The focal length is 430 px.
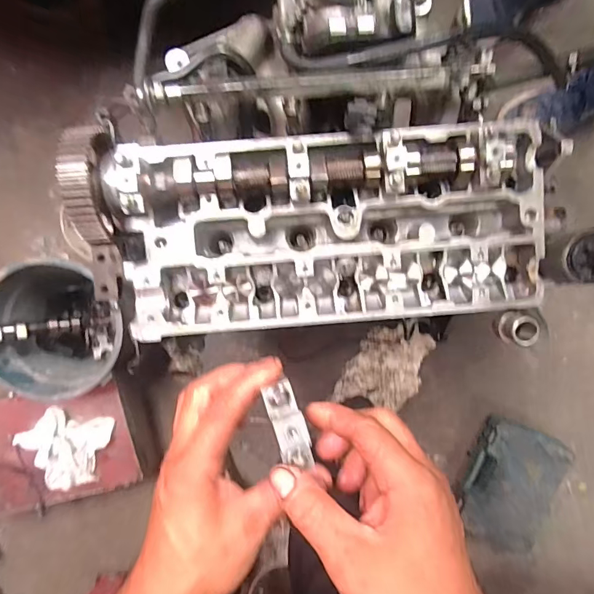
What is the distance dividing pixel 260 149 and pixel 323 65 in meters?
0.11

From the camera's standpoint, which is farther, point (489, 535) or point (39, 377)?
point (489, 535)

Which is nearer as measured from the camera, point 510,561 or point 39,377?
point 39,377

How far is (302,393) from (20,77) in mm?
1003

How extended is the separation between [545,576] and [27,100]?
5.579 ft

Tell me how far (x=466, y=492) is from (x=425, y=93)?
34.63 inches

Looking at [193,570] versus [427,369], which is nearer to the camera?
[193,570]

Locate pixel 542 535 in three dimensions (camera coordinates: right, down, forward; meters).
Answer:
(0.581, 0.565, 1.007)

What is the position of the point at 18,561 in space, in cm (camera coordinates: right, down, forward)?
(-67.7, 64.2, 103.5)

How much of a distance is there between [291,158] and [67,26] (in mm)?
936

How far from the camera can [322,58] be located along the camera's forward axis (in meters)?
0.43

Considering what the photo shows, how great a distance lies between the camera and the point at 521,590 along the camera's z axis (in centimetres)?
103.7

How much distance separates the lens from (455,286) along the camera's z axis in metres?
0.47

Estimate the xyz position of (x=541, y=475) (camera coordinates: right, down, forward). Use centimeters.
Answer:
(55.3, 40.4, 96.3)

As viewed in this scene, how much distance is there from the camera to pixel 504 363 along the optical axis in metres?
1.02

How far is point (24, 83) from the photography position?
101.0cm

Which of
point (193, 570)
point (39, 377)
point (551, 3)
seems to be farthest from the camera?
point (551, 3)

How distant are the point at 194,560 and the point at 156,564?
0.93 inches

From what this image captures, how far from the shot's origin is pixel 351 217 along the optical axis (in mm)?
446

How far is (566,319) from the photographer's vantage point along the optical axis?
100.7 cm

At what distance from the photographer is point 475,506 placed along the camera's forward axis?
3.213 ft

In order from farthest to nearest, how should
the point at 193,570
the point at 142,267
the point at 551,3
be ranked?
the point at 551,3 > the point at 142,267 > the point at 193,570

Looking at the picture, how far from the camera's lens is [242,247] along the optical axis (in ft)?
1.58
